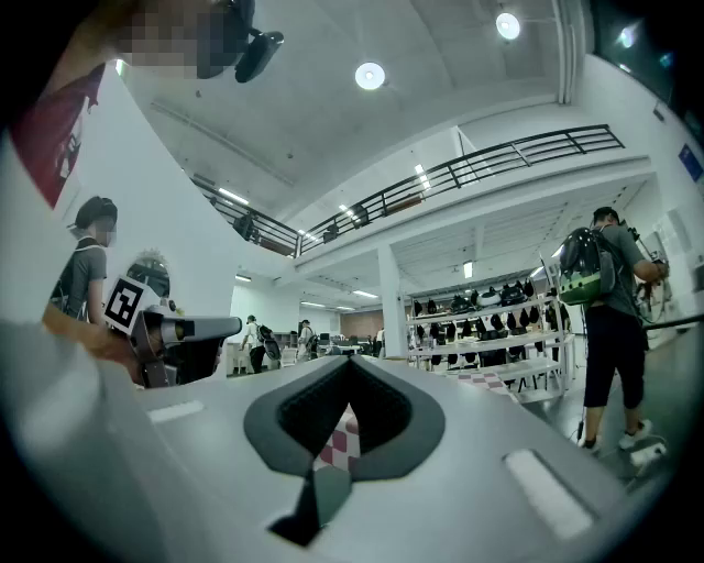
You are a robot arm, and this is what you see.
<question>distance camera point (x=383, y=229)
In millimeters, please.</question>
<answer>Approx. 2596 mm.</answer>
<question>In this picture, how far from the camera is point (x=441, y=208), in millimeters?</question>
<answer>Approx. 2116 mm.</answer>
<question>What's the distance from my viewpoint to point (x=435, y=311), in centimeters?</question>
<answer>Approx. 250.0 cm.</answer>
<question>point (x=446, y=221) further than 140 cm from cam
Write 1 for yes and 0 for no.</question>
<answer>1</answer>
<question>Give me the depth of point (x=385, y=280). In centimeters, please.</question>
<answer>Approx. 237.8 cm.</answer>
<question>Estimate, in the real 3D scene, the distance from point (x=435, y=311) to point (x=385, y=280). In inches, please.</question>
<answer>Approx. 39.7 in.</answer>
